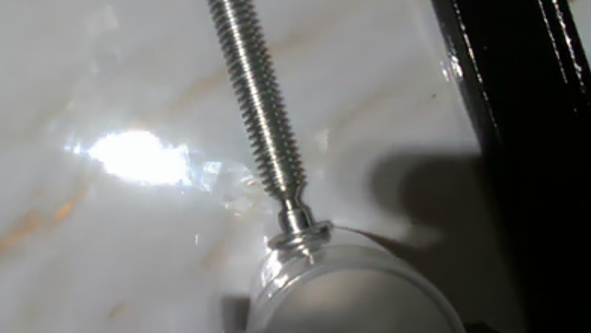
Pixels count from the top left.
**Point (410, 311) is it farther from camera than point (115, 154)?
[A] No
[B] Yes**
A

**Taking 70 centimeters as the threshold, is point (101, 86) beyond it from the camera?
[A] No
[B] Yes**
A

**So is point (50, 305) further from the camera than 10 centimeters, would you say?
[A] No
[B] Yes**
B

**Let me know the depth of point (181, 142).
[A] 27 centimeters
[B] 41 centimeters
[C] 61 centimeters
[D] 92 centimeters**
A

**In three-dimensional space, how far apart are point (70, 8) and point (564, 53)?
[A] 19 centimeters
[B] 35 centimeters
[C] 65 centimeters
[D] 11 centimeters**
A

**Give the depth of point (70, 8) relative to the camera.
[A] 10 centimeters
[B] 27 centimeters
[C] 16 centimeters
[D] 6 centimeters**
B

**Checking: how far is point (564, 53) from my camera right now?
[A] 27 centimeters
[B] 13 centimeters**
A

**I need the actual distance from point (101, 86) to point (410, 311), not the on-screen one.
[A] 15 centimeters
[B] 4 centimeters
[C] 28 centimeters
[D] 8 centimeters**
A

